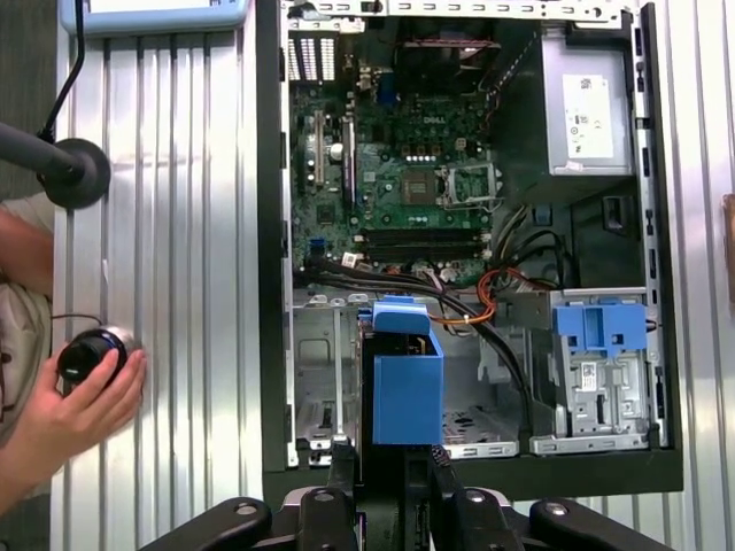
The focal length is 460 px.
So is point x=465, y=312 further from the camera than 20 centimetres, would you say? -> yep
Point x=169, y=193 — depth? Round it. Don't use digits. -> fifty-four centimetres
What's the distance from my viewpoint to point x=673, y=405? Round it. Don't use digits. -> thirty-nine centimetres
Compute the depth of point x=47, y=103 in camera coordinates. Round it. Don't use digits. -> one hundred thirty-nine centimetres
